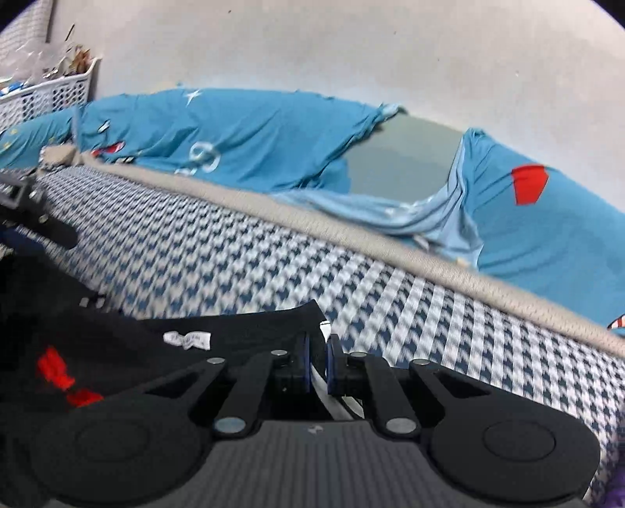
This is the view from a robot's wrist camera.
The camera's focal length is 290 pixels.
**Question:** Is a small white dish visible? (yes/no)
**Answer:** no

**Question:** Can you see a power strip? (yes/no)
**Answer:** no

**Question:** Point to the black garment, then give the depth in m. Don't guess: give "n/a" if it isn't shown.
**Answer:** <219, 335>, 0.189 m

**Question:** Point to a pale wall. Don't guess: give "n/a" if it isn't shown.
**Answer:** <351, 47>

**Question:** Locate a houndstooth mattress and estimate the distance from the camera (m). Don't guess: give "n/a" if it isn't shown.
**Answer:** <351, 281>, 0.296 m

